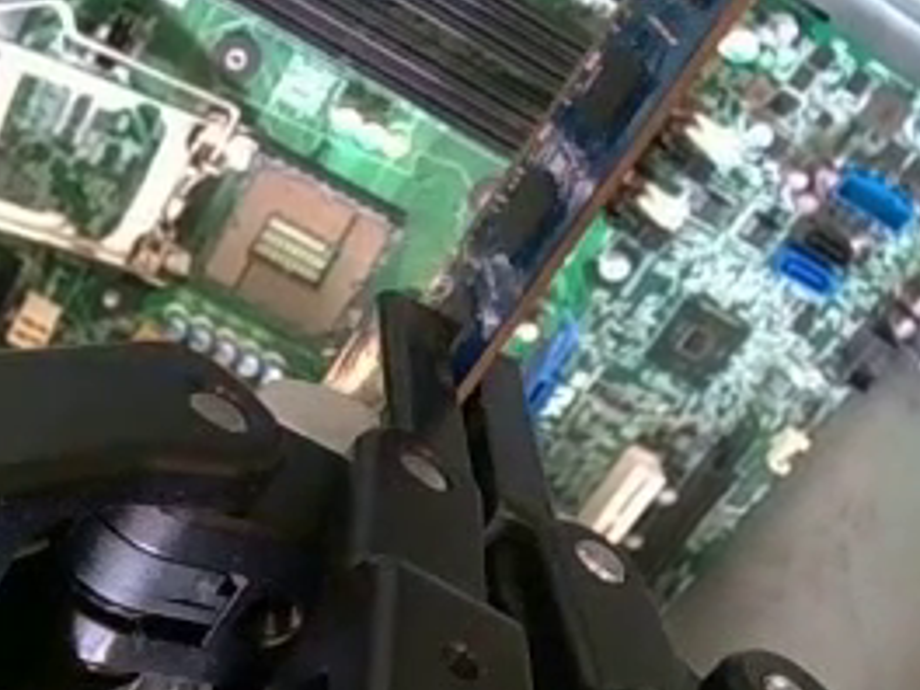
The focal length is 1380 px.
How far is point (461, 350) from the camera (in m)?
0.15
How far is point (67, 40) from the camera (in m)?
0.33
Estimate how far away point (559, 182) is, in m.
0.15
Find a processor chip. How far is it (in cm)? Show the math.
Pixel: (301, 245)
Edges: (266, 315), (330, 187)
Apparent span = sqrt((330 - 266)**2 + (315 - 187)**2) = 143 px
Real span ~ 4.0 cm
Depth = focal length * real span / apparent span = 1380 * 4.0 / 143 = 38.6 cm
